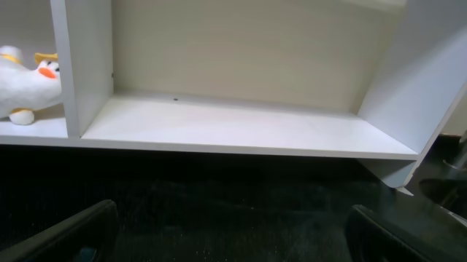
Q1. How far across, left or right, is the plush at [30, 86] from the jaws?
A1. Probably 24.9 centimeters to the left.

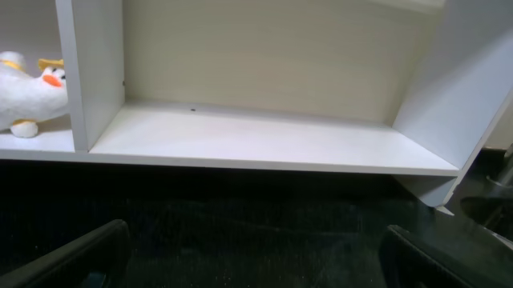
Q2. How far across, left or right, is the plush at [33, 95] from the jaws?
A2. Probably 25.0 centimeters to the left.

